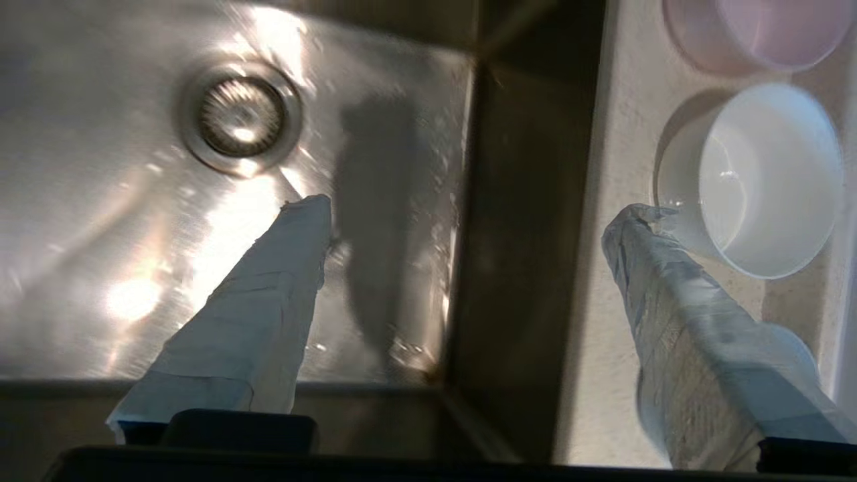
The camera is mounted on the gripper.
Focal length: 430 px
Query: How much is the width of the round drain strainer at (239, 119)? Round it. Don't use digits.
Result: Eleven centimetres
